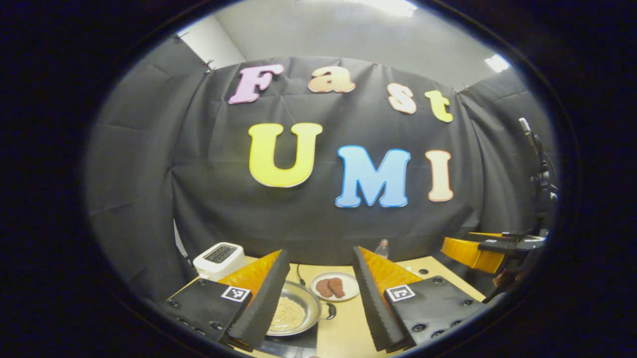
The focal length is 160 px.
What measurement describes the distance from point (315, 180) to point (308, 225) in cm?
23.5

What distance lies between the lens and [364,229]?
68.7 cm

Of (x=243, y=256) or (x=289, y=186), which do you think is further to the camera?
(x=289, y=186)

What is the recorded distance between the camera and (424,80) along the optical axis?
62.2cm

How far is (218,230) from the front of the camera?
2.257 ft

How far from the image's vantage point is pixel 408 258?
67.6cm

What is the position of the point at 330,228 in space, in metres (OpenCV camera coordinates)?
(0.053, 0.252, 0.691)

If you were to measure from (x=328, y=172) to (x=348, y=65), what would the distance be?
694 mm

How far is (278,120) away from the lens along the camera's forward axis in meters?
0.679

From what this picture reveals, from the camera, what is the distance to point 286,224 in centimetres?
69.1

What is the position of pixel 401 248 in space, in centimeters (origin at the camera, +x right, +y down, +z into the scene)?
(43.2, 41.0, 67.7)

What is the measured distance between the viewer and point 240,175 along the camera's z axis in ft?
2.222

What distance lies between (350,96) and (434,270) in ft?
3.568

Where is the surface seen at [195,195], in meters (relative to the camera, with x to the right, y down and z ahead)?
(-0.672, 0.096, 0.678)

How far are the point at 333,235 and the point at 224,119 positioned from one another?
86.1 cm

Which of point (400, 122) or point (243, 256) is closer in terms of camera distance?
point (243, 256)

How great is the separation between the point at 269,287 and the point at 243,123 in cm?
79.0

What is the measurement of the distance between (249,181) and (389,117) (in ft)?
2.454

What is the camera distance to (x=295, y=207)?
685 millimetres

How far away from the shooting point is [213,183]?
2.222ft
